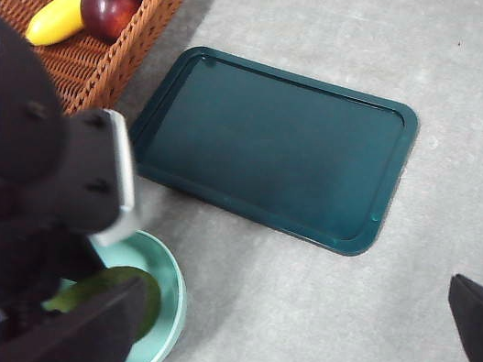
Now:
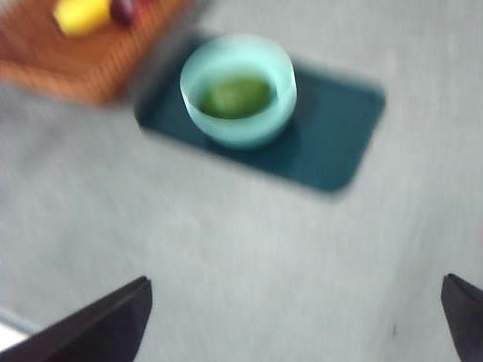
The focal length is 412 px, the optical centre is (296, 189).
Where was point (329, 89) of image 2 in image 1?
[349, 118]
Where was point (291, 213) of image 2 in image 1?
[303, 281]
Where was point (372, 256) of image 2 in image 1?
[404, 341]
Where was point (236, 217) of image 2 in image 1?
[236, 285]
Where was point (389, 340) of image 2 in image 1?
out of view
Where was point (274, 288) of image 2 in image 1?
out of view
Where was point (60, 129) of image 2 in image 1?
hidden
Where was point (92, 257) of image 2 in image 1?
hidden
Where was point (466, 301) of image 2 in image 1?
on the gripper
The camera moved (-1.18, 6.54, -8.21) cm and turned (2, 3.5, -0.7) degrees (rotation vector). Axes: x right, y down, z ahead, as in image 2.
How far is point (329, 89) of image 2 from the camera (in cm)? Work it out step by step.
Match in image 1: (349, 118)
Lens distortion: small
Corrected for the turn = (349, 118) rotated by (-2, -3.5, 0.7) degrees = (324, 134)
Parallax in y = 134 − 89 = 45 px
Pixels from centre = 134 − 189 = -55 px
Depth = (focal length × move down − pixels from centre × move ahead) / parallax = (412 × 6.54 − (-55) × (-8.21)) / 45 = (2694.48 − 451.55) / 45 = 2242.93 / 45 = 49.8 cm
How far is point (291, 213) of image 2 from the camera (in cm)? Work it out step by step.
Match in image 1: (303, 281)
Lens distortion: small
Corrected for the turn = (303, 281) rotated by (-2, -3.5, 0.7) degrees = (277, 296)
Parallax in y = 296 − 213 = 83 px
Pixels from centre = 296 − 189 = 107 px
Depth = (focal length × move down − pixels from centre × move ahead) / parallax = (412 × 6.54 − 107 × (-8.21)) / 83 = (2694.48 − (-878.47)) / 83 = 3572.95 / 83 = 43.0 cm
